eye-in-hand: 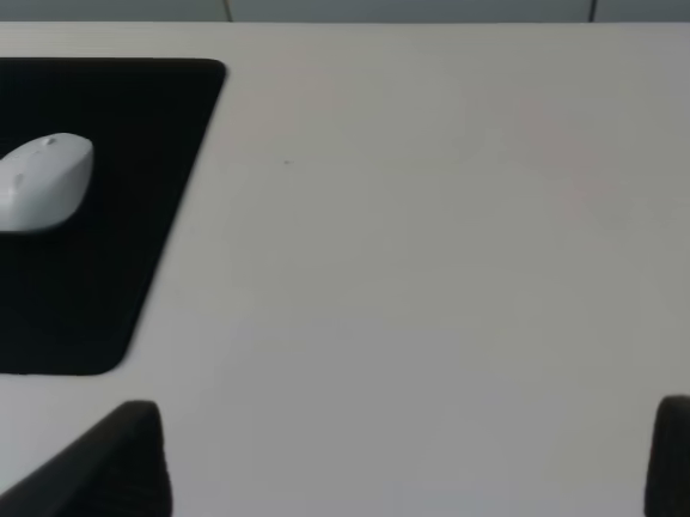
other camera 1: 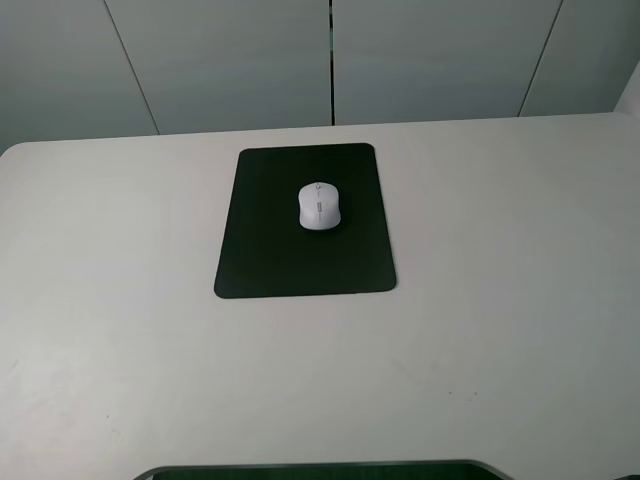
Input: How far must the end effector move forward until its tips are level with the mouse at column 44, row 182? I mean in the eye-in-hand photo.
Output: 38.0 cm
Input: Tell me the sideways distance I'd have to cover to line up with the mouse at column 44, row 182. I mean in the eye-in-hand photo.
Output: 22.1 cm left
